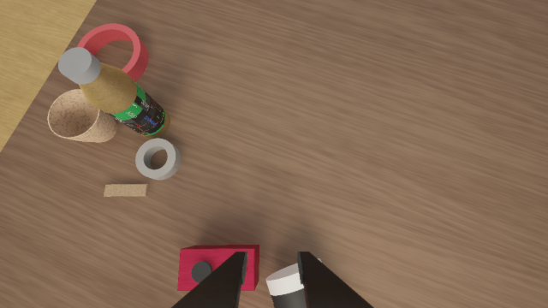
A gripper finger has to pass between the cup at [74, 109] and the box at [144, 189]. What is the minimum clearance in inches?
2 in.

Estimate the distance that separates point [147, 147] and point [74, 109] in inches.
4 in.

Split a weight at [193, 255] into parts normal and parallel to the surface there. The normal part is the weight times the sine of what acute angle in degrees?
90°.

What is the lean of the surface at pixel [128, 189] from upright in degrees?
90°.

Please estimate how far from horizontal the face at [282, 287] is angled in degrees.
29°.

